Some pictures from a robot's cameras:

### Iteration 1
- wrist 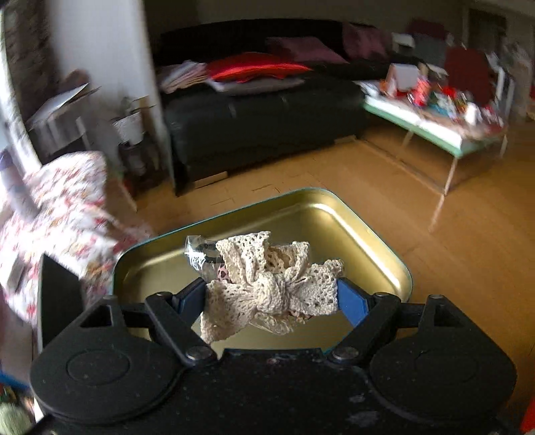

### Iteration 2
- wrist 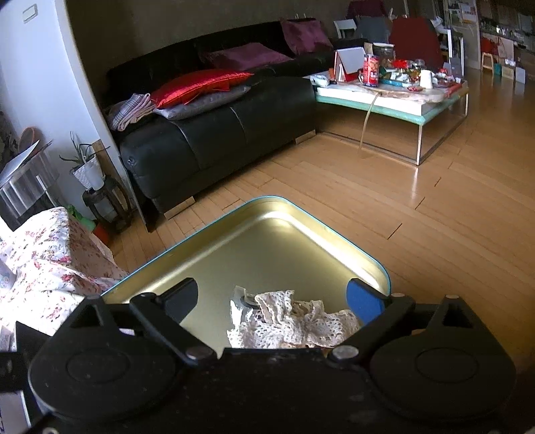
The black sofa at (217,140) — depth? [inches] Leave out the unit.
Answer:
37.2
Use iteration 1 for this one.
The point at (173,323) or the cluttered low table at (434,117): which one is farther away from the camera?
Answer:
cluttered low table at (434,117)
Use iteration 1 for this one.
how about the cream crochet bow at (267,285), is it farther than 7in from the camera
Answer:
No
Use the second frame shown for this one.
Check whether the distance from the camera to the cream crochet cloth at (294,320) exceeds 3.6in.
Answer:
Yes
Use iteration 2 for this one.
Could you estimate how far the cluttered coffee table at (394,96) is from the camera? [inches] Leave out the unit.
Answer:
32.7
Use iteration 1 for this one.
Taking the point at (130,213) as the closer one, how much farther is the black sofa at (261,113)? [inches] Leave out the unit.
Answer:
16.3
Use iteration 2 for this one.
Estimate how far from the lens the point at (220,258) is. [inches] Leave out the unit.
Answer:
10.7
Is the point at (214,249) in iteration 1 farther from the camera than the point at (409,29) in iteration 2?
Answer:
No
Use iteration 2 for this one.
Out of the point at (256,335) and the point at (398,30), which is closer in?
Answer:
point at (256,335)
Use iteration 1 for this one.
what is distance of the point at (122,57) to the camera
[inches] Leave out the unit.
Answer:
31.0
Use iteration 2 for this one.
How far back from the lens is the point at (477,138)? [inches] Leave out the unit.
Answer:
39.6
